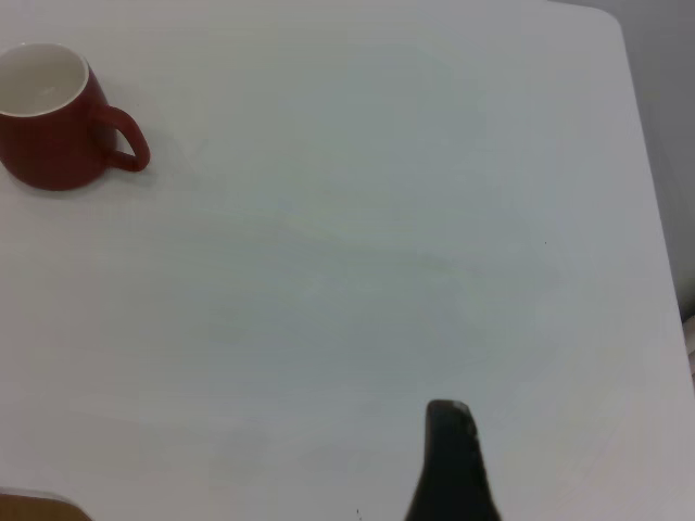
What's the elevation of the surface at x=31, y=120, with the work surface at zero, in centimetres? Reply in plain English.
Measured up from the work surface, the surface at x=31, y=120 is at 8.9 cm.
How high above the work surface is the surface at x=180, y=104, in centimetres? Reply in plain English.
Measured up from the work surface, the surface at x=180, y=104 is at 0.0 cm.
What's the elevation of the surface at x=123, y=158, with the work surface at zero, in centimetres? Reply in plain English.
Measured up from the work surface, the surface at x=123, y=158 is at 2.2 cm.
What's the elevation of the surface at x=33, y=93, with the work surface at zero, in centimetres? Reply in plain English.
Measured up from the work surface, the surface at x=33, y=93 is at 6.0 cm.
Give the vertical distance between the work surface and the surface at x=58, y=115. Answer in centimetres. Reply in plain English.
Relative to the work surface, the height of the surface at x=58, y=115 is 8.7 cm.
